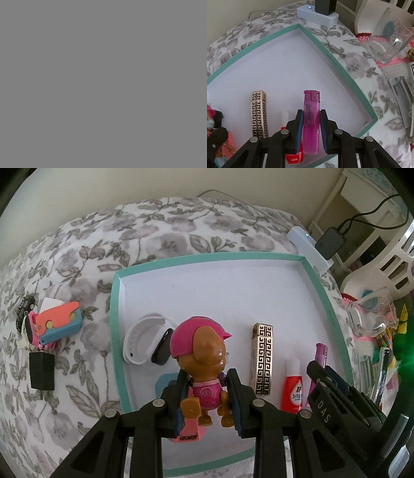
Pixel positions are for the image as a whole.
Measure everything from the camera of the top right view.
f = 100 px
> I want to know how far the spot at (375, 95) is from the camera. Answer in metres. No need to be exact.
0.15 metres
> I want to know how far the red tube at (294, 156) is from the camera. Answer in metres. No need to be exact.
0.10 metres
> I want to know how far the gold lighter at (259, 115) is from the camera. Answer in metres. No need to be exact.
0.13 metres
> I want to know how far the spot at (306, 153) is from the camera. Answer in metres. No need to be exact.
0.10 metres
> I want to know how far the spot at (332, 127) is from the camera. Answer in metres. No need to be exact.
0.09 metres
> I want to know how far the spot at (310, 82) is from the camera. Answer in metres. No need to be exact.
0.16 metres
